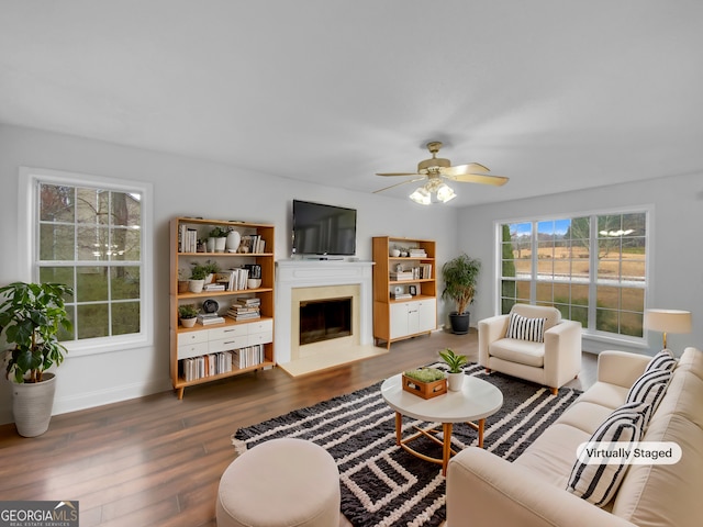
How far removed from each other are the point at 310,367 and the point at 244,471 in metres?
2.41

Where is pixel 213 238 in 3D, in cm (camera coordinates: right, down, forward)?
(-145, -26, 329)

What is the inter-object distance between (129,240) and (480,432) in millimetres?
3542

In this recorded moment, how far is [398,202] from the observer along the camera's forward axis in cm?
531

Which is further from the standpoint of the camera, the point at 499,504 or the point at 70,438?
the point at 70,438

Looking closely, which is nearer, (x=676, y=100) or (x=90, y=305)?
(x=676, y=100)

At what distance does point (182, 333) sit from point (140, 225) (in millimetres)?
1161

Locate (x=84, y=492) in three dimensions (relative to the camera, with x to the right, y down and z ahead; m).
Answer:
(-1.57, 1.34, 1.83)

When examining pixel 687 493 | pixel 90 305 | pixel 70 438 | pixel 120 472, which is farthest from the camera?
pixel 90 305

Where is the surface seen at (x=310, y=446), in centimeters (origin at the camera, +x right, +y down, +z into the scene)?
(-22, 97, 167)

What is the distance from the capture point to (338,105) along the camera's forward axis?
215 centimetres

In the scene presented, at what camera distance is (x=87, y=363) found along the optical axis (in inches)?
111

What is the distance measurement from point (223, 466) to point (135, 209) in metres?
2.52

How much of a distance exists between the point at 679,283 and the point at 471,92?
3908 mm

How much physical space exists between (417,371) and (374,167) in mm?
2244

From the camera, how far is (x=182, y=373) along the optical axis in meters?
3.12

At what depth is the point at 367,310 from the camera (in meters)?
4.83

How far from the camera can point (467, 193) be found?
15.9 ft

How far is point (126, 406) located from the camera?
2.86 meters

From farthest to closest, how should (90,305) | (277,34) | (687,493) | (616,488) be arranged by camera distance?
(90,305) > (277,34) > (616,488) > (687,493)

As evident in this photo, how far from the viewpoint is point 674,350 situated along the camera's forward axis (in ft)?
12.6

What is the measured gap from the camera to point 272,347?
3.64 metres

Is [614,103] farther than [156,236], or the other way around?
[156,236]
